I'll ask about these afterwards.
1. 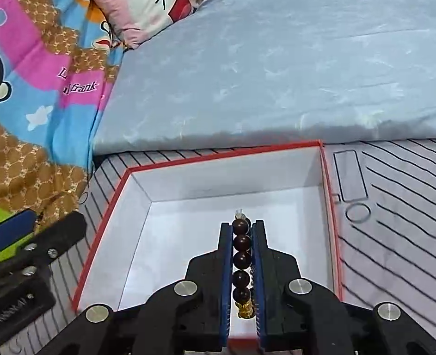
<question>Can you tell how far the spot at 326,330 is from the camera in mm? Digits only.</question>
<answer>56</answer>
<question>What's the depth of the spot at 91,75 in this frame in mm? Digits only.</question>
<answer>592</answer>
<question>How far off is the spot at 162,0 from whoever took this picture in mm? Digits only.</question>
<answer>816</answer>
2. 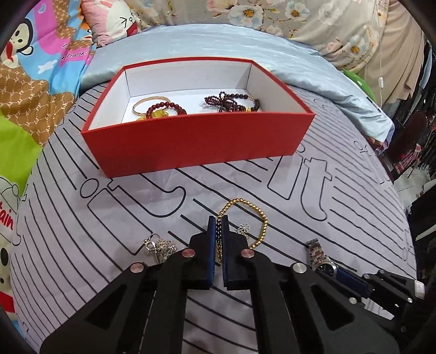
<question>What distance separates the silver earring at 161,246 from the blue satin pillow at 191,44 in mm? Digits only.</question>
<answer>548</answer>
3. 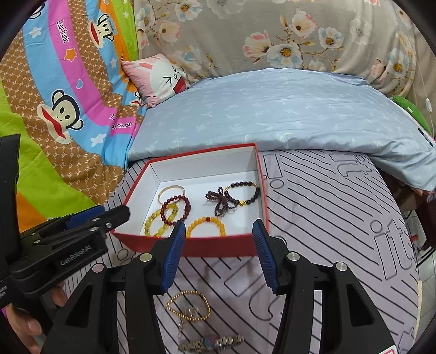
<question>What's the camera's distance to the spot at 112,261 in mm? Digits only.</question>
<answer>243</answer>
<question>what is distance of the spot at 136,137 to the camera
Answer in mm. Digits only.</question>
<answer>535</answer>
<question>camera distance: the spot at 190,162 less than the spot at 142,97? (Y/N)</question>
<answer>Y</answer>
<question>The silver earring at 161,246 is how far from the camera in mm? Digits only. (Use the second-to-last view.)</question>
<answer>124</answer>
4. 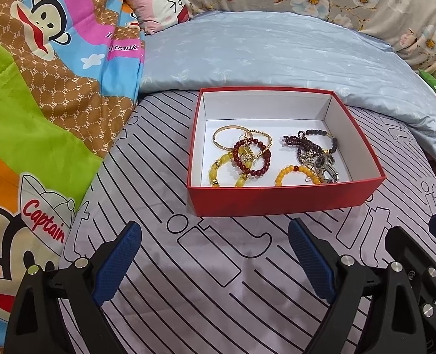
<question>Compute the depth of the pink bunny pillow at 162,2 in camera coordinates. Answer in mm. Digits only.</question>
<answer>571</answer>
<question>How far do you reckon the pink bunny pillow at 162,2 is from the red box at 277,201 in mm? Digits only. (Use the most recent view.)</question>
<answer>909</answer>
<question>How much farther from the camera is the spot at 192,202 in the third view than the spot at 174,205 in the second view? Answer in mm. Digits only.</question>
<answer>163</answer>
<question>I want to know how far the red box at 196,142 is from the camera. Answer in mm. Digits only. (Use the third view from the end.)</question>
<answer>145</answer>
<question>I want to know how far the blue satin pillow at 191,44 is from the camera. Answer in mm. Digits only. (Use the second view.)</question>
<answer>398</answer>
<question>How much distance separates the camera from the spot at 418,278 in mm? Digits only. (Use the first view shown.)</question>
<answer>196</answer>
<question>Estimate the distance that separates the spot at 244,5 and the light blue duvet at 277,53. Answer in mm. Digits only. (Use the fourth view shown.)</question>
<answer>659</answer>
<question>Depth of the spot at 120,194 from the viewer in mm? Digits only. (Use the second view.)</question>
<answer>144</answer>
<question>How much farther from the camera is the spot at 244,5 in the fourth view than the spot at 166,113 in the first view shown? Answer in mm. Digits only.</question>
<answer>288</answer>
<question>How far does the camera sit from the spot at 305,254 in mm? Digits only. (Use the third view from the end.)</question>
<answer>131</answer>
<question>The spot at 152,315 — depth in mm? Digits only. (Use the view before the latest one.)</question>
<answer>44</answer>
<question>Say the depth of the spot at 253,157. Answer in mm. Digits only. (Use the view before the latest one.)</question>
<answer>315</answer>
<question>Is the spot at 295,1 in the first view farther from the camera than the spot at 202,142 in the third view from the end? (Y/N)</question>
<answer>Y</answer>
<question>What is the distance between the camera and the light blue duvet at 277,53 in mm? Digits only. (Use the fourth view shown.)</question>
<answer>432</answer>
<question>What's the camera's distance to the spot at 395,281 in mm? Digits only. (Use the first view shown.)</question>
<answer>205</answer>
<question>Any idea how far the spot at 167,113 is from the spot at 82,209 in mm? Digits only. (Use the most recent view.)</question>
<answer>229</answer>
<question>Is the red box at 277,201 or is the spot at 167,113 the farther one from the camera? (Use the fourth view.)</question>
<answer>spot at 167,113</answer>
